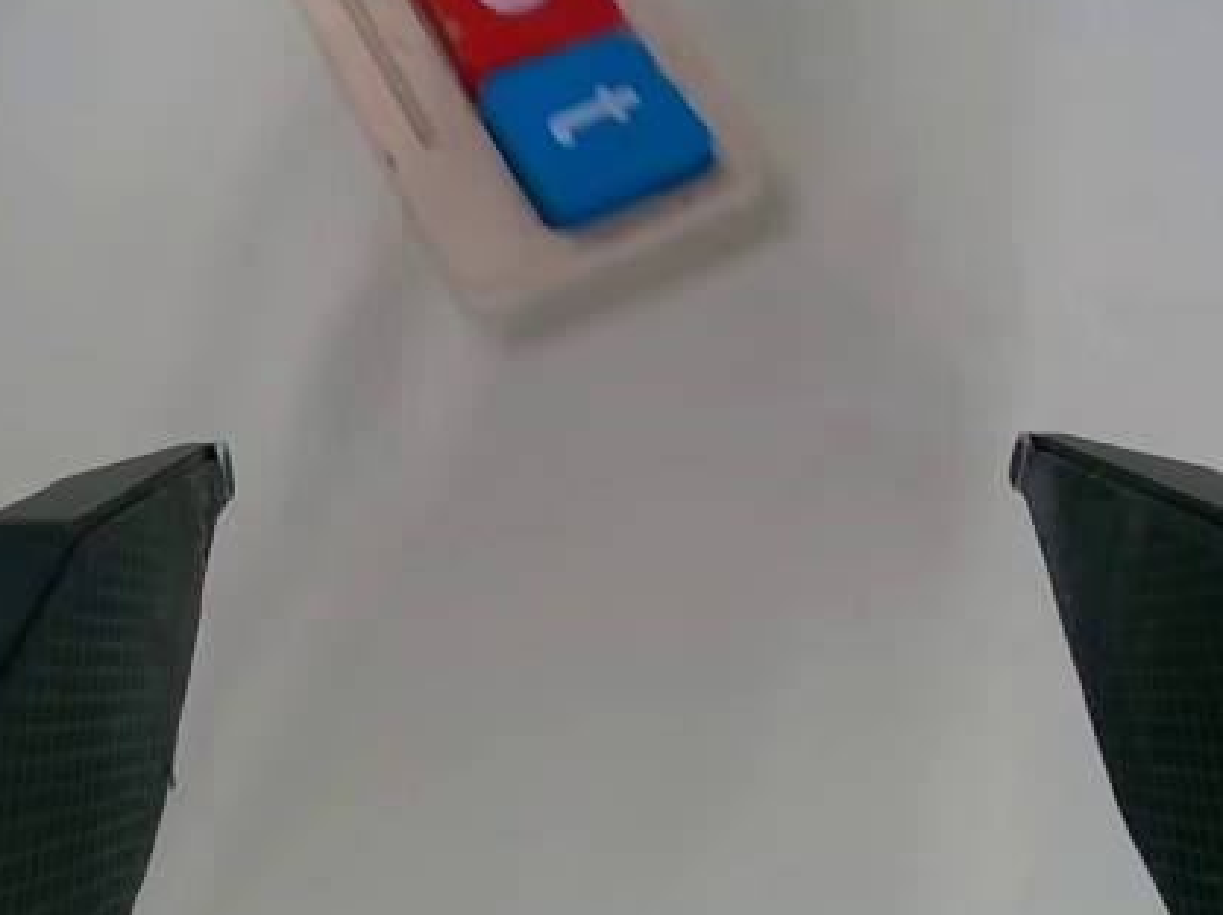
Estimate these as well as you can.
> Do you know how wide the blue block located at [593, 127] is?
3.5 cm
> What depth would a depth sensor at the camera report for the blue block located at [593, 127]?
21.8 cm
